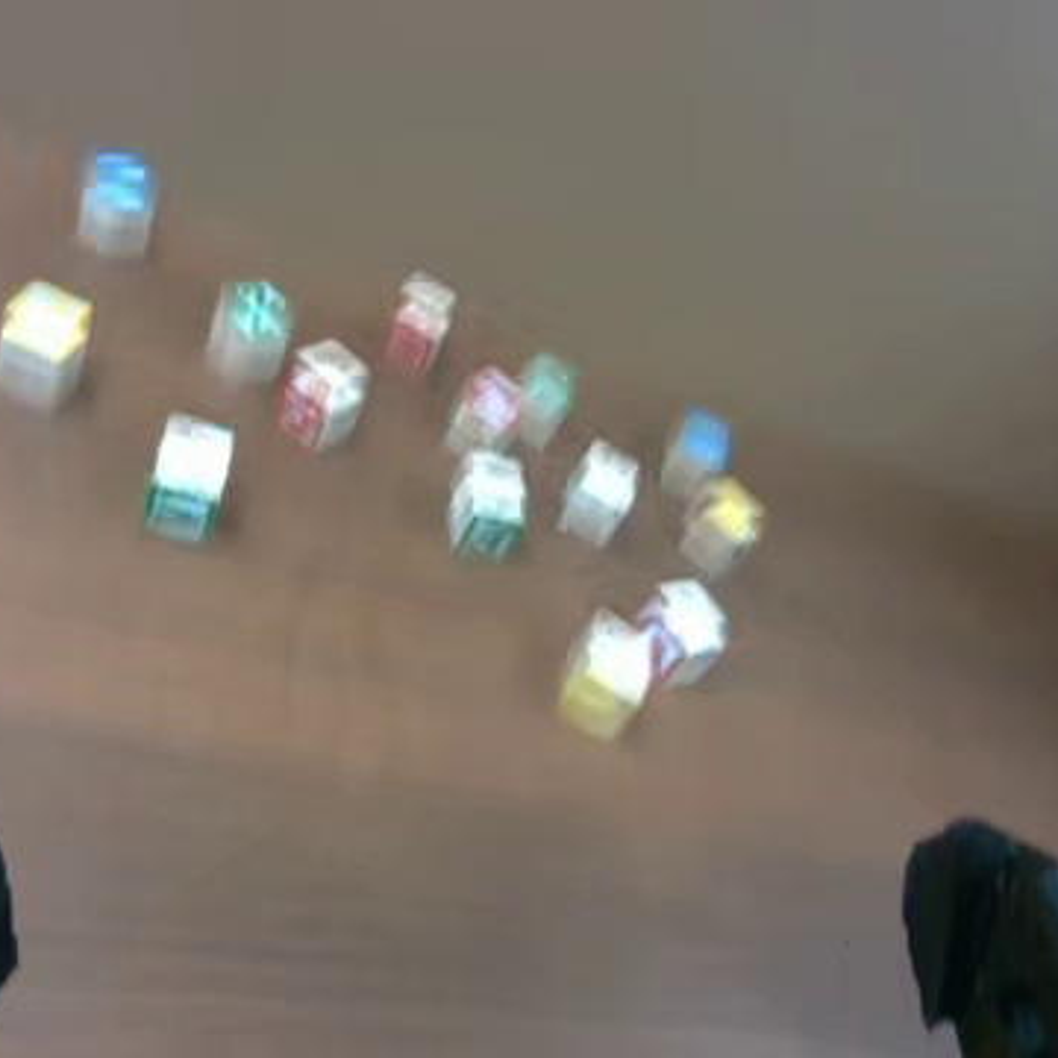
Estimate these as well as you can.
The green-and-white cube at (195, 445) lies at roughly 42.2 cm from the camera.
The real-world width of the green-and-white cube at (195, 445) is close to 2.9 cm.
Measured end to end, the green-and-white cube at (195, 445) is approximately 5.4 cm.
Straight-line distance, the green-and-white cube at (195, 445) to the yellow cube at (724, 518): 31.2 cm.
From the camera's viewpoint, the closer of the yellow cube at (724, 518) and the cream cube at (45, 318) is the cream cube.
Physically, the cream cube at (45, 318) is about 5.8 cm in length.
